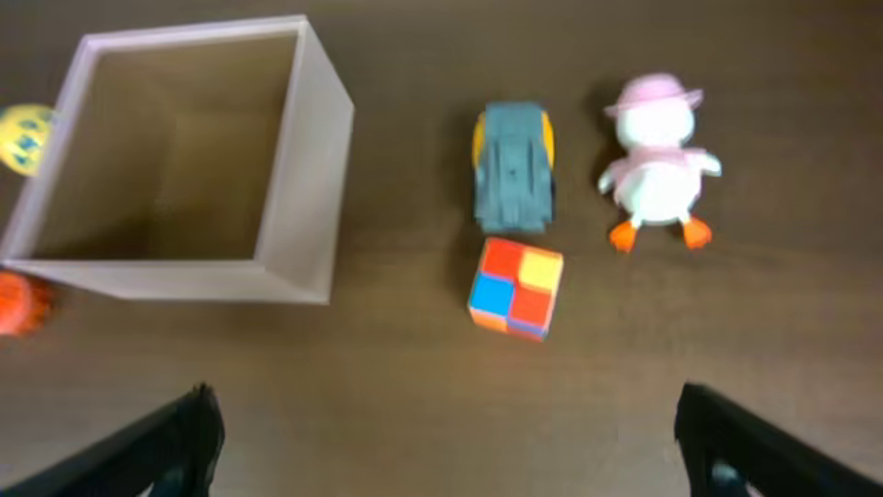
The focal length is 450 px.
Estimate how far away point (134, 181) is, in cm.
38.2
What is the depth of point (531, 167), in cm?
29.2
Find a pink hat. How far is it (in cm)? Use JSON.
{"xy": [649, 89], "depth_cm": 31.7}
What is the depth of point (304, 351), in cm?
34.3
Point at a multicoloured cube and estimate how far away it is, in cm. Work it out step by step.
Location: (519, 268)
Edge pixels: (476, 279), (555, 298)
Span in the image = sqrt((555 - 476)**2 + (298 - 279)**2) = 81 px
Physical span ~ 5.1 cm
Distance = focal length * physical span / span in the image = 450 * 5.1 / 81 = 28.3 cm
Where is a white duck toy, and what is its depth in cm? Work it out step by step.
Location: (654, 178)
Edge pixels: (653, 75), (662, 224)
Span in the image = sqrt((662 - 653)**2 + (224 - 75)**2) = 149 px
Physical span ~ 10.7 cm
Distance = focal length * physical span / span in the image = 450 * 10.7 / 149 = 32.3 cm
